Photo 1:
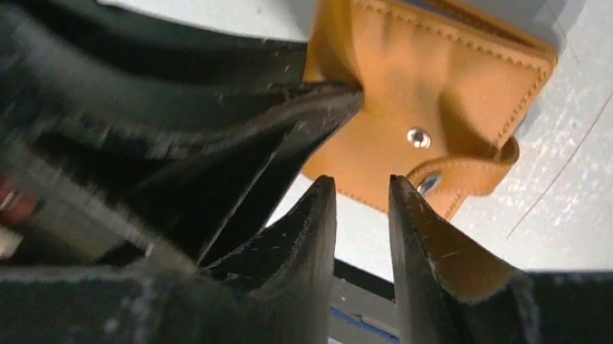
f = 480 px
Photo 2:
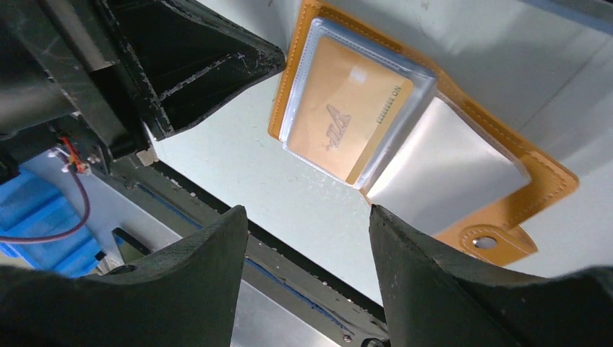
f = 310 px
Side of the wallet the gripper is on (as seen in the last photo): left
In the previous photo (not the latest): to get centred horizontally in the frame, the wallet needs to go left.
